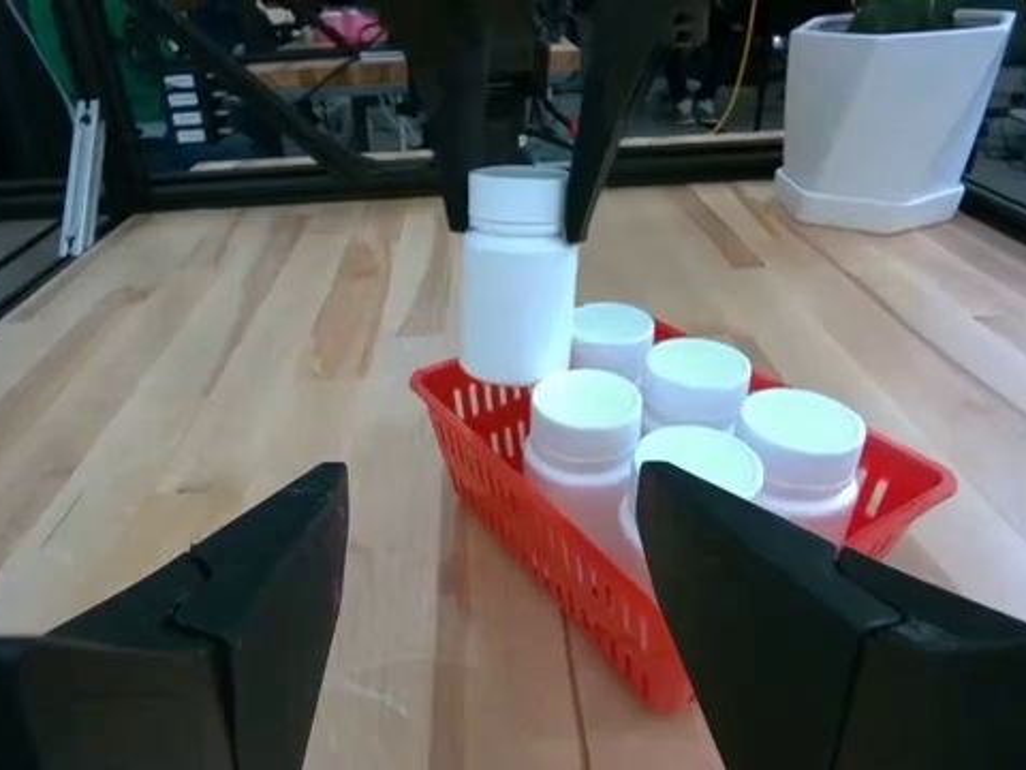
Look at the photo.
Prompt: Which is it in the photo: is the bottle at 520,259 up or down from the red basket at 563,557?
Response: up

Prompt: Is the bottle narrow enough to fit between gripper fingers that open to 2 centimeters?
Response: No

